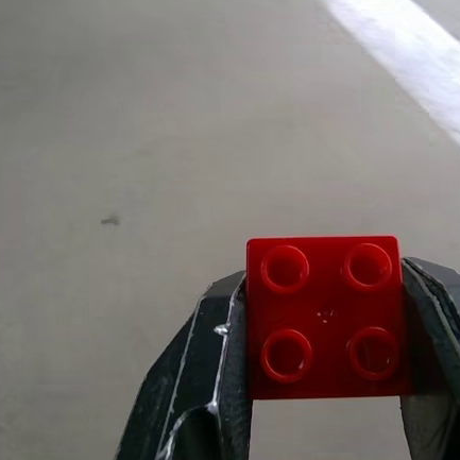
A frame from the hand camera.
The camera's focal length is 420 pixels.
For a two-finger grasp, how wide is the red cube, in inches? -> ~1.2 inches
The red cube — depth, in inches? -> ~3.2 inches
